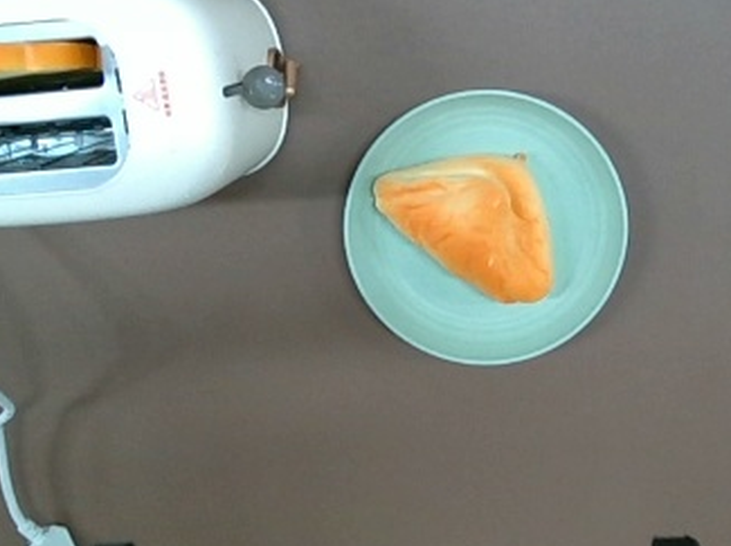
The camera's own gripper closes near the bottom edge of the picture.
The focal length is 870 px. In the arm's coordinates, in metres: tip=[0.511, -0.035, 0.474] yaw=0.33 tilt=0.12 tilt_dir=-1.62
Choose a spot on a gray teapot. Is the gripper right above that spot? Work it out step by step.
Gray teapot: at (266, 82)
Where the gripper would land: (476, 150)
Offset right in the picture ≈ -0.112 m
Offset up in the picture ≈ 0.058 m
Picture right, in the arm's axes = (cos(yaw), sin(yaw)) = (cos(0.33), sin(0.33)) = (0.946, 0.324)
Picture up, in the arm's axes = (-sin(yaw), cos(yaw)) = (-0.324, 0.946)
Move = offset right * picture right + offset up * picture up = -0.112 * (0.946, 0.324) + 0.058 * (-0.324, 0.946) = (-0.125, 0.019) m
New position = tip + move = (0.511, -0.035) + (-0.125, 0.019) = (0.386, -0.016) m
Length of the move = sqrt((-0.125)^2 + 0.019^2) = 0.126 m
Lined up (within 0.02 m)? 0.126 >= 0.02, so no
